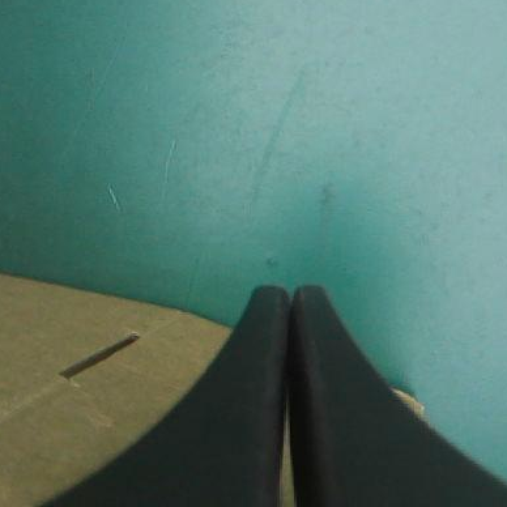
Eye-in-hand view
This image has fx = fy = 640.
Along its own axes, the gripper should go toward the teal-green cover at x=454, y=76 by 7 cm to the right and 1 cm up.
From the viewpoint of this photo, the teal-green cover at x=454, y=76 is 28 cm away.
